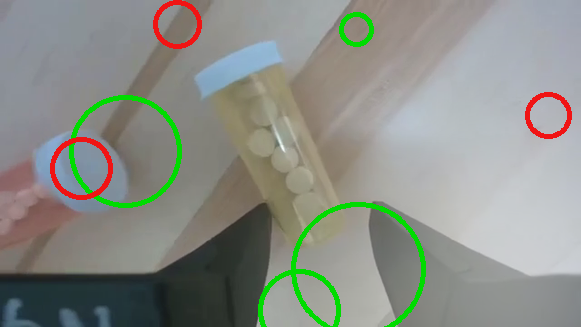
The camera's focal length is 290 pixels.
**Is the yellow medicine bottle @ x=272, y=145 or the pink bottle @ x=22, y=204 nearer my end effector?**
yellow medicine bottle

